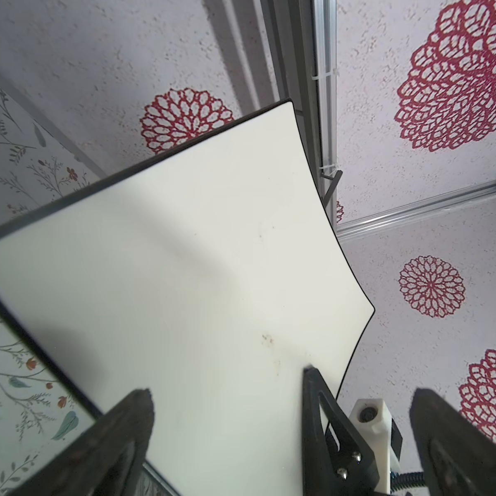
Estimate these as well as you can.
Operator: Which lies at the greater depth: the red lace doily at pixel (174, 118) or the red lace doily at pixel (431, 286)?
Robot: The red lace doily at pixel (431, 286) is farther.
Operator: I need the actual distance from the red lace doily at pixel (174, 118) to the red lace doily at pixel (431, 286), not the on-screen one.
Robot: 0.753m or so.
